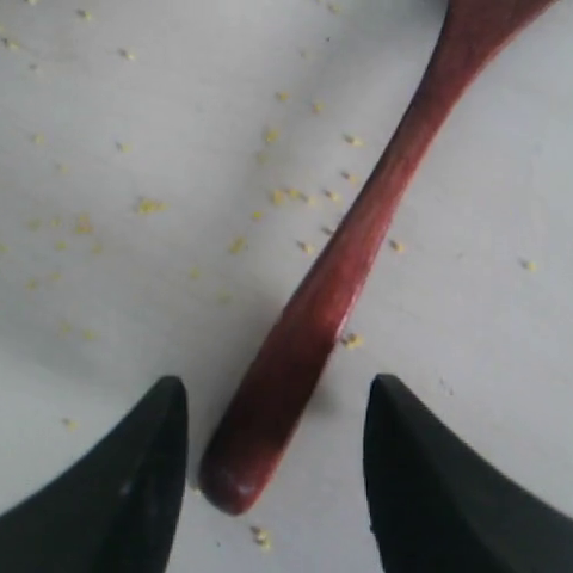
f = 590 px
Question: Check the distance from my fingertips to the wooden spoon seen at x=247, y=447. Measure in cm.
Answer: Approximately 1.4 centimetres

